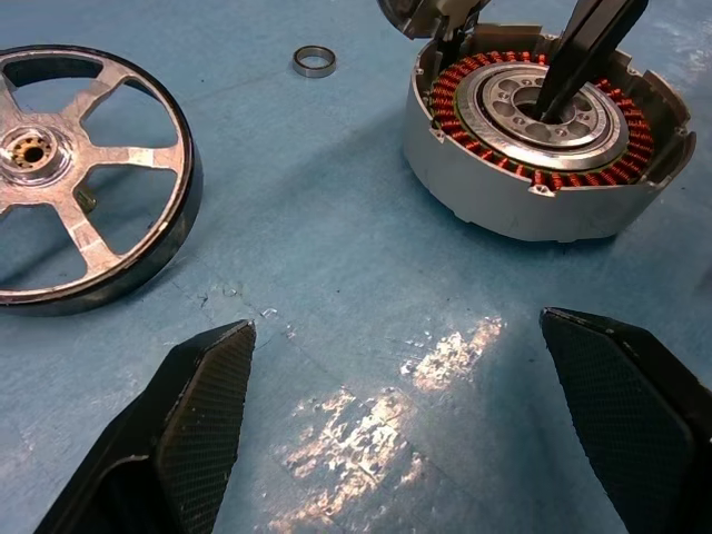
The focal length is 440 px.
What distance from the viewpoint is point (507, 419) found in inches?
4.58

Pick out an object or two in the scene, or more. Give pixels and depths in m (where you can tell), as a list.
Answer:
- housing (545, 134): 0.136 m
- tiny ring (314, 59)

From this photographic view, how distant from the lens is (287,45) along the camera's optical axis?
0.645 feet

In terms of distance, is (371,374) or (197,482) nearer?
(197,482)

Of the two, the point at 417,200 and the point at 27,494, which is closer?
the point at 27,494

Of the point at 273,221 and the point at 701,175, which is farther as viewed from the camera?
the point at 701,175

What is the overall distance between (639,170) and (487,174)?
53 millimetres

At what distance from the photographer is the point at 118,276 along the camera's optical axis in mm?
114

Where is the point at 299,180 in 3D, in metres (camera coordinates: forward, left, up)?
(0.154, 0.020, 0.032)

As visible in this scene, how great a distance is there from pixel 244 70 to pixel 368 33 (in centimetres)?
6.4

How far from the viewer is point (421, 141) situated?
0.453ft

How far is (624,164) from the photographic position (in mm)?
133

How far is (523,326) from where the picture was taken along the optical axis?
0.431ft

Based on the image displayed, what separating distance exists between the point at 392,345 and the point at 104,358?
0.254 feet

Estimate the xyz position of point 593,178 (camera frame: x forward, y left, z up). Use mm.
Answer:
(129, -70, 28)

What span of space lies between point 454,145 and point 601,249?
0.224 ft

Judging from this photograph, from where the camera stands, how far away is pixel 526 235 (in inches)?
5.25

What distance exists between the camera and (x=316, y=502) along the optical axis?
0.10 metres
